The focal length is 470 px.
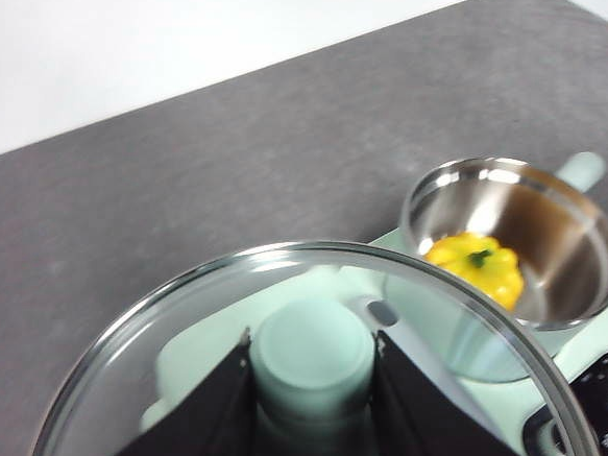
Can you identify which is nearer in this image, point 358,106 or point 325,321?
point 325,321

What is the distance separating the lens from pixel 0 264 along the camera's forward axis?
0.477m

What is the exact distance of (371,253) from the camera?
0.593 ft

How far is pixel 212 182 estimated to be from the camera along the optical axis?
22.04 inches

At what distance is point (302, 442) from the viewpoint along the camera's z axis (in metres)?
0.102

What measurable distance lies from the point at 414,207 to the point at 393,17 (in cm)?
54.7

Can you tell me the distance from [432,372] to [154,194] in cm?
45.1

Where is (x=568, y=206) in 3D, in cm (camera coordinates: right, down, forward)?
(21.0, -1.7, 37.5)

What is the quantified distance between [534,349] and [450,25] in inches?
30.54

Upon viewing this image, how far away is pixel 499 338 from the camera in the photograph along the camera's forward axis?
158mm

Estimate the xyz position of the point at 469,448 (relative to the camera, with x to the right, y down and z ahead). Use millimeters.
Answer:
(25, 34, 71)

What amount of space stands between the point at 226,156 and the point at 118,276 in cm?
20.0

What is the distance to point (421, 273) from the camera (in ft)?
0.566

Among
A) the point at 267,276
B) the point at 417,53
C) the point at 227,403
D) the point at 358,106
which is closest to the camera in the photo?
the point at 227,403

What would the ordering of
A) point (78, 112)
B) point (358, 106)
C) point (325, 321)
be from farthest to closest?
point (358, 106)
point (78, 112)
point (325, 321)

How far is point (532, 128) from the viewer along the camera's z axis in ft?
2.111

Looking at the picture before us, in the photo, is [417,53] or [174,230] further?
[417,53]

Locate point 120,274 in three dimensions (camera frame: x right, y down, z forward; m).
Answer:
(-0.182, 0.047, 0.475)

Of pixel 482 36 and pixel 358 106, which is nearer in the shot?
pixel 358 106

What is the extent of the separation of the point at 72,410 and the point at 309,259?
9.1 centimetres

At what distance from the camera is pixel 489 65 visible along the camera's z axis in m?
0.736

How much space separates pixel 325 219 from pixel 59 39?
1.154 feet

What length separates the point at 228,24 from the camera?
633 mm
